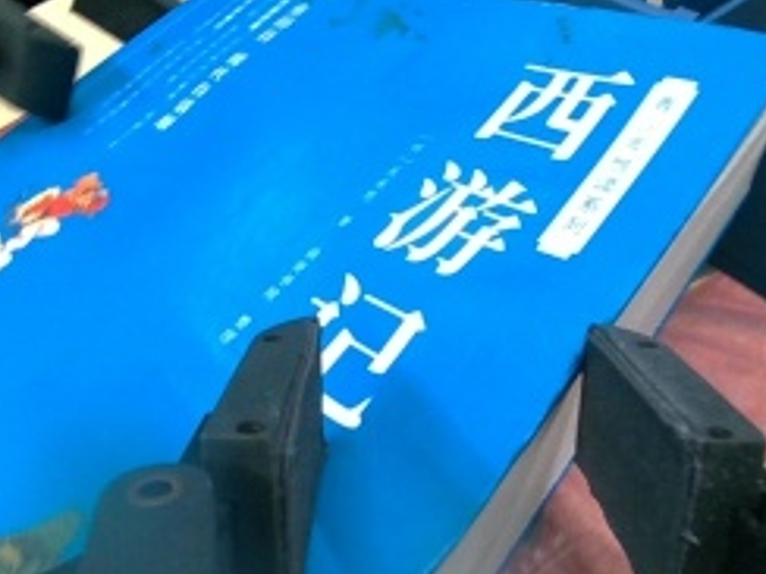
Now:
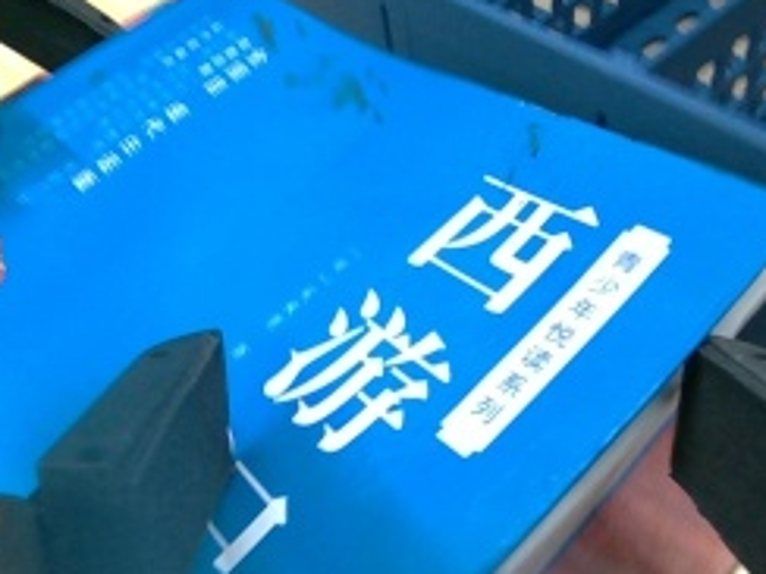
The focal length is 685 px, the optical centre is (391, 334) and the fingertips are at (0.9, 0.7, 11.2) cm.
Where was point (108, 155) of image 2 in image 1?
[184, 101]
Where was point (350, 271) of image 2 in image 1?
[426, 150]
